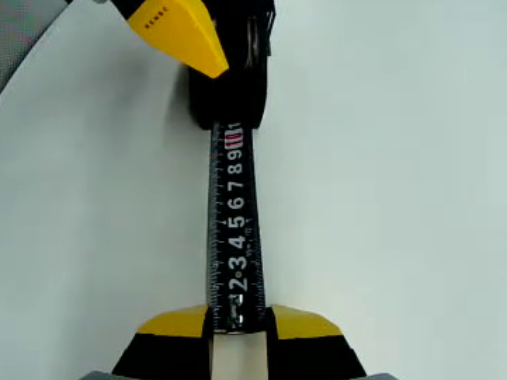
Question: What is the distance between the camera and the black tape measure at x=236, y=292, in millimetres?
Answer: About 111 millimetres.

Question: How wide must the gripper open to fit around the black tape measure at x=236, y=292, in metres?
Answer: About 0.021 metres, judging by the image.

